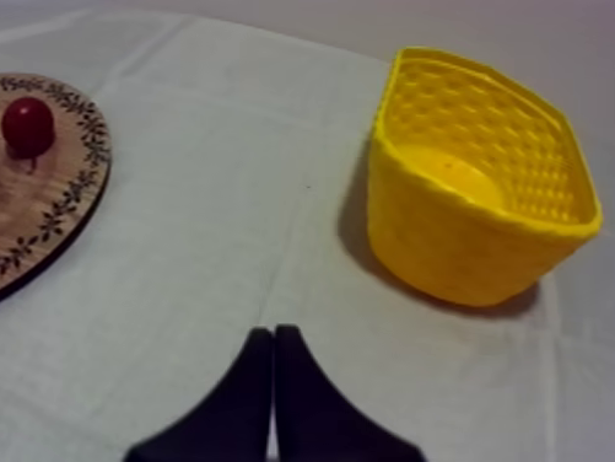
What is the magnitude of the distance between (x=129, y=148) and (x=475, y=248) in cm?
29.2

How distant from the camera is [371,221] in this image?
351 millimetres

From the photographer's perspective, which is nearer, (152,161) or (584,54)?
(152,161)

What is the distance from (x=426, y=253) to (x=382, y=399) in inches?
3.94

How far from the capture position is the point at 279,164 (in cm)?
41.7

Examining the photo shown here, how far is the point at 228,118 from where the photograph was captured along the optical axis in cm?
44.7

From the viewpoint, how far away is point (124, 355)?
0.870ft

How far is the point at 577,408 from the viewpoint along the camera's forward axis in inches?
12.02

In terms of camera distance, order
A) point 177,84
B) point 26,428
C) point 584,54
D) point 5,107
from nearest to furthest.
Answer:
point 26,428, point 5,107, point 177,84, point 584,54

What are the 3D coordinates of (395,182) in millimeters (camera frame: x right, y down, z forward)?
(55, -30, 291)

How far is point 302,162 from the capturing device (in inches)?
16.69

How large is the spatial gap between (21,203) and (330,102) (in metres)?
0.329

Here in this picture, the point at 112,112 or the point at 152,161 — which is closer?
the point at 152,161

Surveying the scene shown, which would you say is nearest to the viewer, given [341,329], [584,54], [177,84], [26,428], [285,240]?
[26,428]

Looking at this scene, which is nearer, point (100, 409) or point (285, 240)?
point (100, 409)

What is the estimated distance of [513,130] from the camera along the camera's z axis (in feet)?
1.418

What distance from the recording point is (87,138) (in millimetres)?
371

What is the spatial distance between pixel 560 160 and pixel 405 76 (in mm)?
160

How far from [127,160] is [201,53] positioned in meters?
0.212

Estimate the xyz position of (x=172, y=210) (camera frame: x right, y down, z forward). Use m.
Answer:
(-0.102, -0.015, 0.353)

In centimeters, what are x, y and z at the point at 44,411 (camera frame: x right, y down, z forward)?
(-14.8, 10.2, 22.7)

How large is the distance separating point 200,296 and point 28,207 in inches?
5.96

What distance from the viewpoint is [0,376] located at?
0.761 feet
